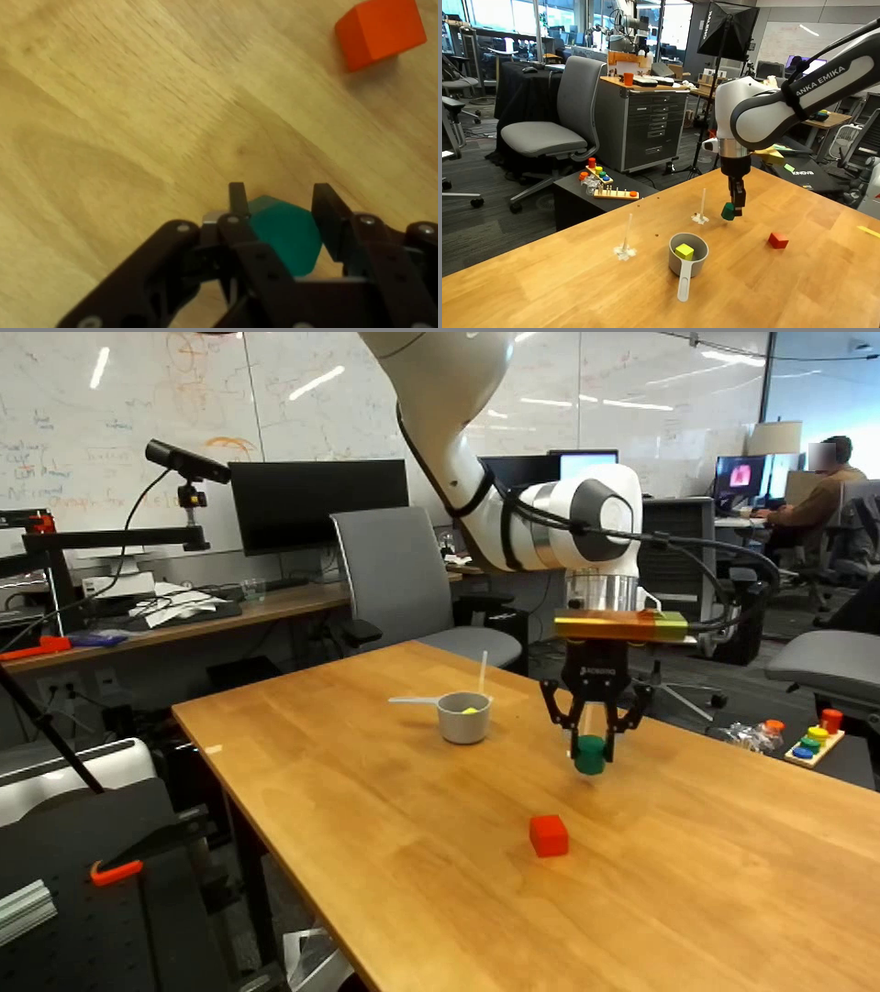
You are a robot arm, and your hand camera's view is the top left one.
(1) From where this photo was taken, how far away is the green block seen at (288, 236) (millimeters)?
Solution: roughly 153 millimeters
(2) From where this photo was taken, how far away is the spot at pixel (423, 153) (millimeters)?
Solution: roughly 215 millimeters
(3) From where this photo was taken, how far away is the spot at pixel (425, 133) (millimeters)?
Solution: roughly 214 millimeters
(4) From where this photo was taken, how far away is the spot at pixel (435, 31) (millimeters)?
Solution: roughly 211 millimeters
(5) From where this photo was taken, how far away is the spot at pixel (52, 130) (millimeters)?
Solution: roughly 203 millimeters
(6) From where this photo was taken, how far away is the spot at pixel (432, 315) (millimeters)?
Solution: roughly 73 millimeters
